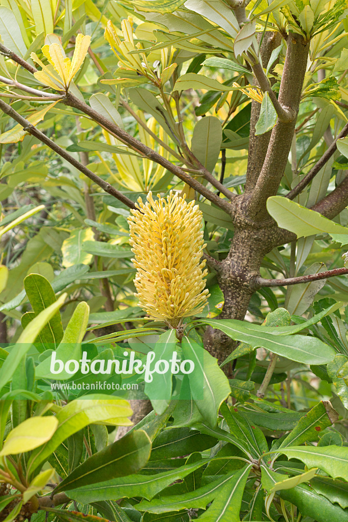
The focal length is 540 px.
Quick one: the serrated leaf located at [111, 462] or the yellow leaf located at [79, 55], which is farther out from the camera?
the yellow leaf

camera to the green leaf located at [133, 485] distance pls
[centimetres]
45.7 cm

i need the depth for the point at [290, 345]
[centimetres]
46.2 cm

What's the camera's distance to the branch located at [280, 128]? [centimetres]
59.6 cm

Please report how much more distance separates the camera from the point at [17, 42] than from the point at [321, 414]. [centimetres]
13.1 cm

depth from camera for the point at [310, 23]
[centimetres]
52.4 cm

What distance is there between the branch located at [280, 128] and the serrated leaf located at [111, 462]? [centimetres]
38.5 cm

